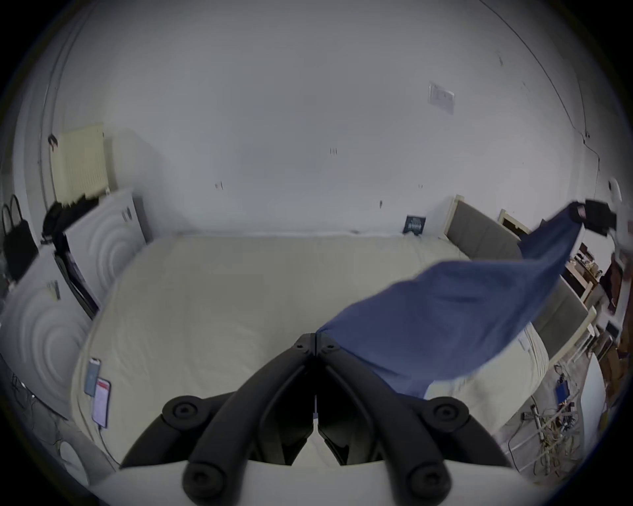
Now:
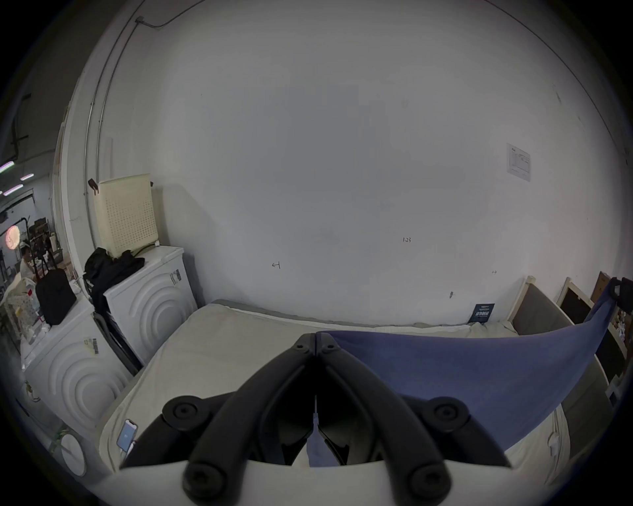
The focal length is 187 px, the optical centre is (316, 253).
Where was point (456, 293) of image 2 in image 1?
[385, 203]
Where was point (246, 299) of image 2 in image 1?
[192, 227]
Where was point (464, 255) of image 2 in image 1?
[387, 167]
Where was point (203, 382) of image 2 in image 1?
[158, 291]
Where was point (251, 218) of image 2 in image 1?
[195, 144]
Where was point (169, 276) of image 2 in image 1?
[121, 213]
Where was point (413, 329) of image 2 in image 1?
[348, 233]
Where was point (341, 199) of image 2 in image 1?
[274, 119]
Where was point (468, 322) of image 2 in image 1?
[402, 232]
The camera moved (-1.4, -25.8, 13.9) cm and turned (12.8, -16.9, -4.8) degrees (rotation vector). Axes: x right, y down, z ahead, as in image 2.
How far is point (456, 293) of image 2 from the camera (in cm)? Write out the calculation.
Same point in image 1: (385, 203)
Lens distortion: too large to triangulate
Estimated depth ≈ 84.3 cm
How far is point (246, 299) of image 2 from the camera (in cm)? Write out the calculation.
Same point in image 1: (192, 227)
Lens distortion: too large to triangulate
Estimated depth ≈ 111.0 cm
